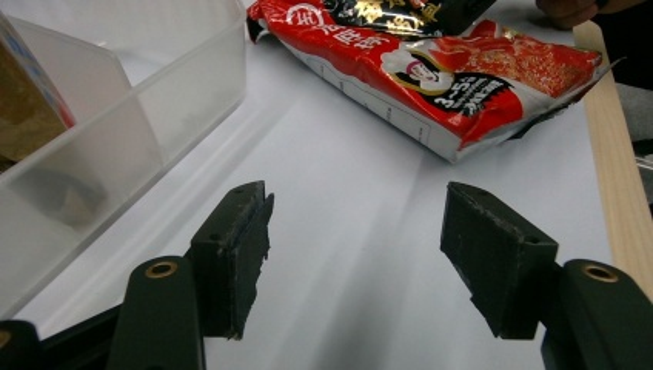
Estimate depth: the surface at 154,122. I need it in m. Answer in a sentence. The image puts the surface at 154,122 at a depth of 0.148 meters.
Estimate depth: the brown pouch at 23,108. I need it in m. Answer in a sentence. The image puts the brown pouch at 23,108 at a depth of 0.105 meters.
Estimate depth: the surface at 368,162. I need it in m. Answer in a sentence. The image puts the surface at 368,162 at a depth of 0.188 meters.
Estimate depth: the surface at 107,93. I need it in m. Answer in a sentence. The image puts the surface at 107,93 at a depth of 0.144 meters.
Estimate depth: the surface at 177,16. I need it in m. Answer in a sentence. The image puts the surface at 177,16 at a depth of 0.209 meters.
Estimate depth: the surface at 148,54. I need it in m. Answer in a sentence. The image puts the surface at 148,54 at a depth of 0.242 meters.
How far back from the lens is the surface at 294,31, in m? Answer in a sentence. Seen from the camera, the surface at 294,31 lies at a depth of 0.224 meters.
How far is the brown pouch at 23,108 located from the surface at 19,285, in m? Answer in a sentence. The distance of the brown pouch at 23,108 from the surface at 19,285 is about 0.064 meters.
